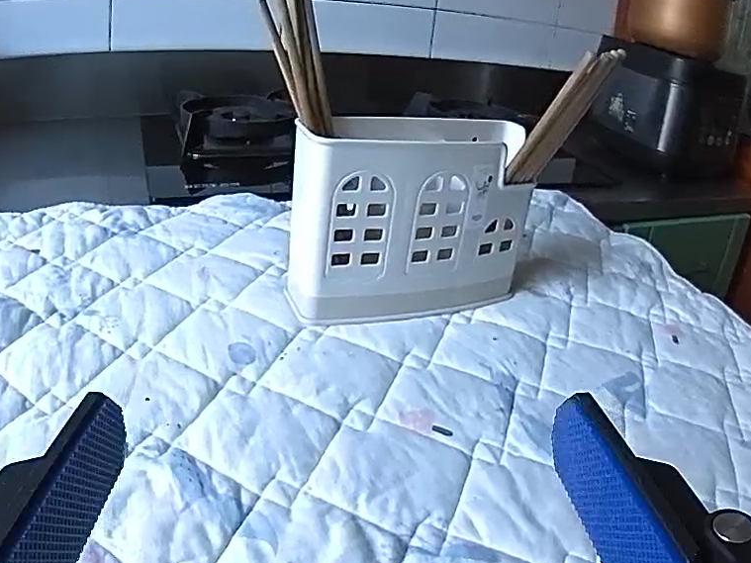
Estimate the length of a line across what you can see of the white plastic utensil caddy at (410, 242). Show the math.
Physical size ≈ 15.8 cm
Edge pixels: (410, 118), (410, 316)
Size in pixels = 316 - 118 = 198 px
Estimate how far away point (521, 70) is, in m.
1.330
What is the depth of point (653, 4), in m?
1.004
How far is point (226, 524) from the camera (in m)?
0.277
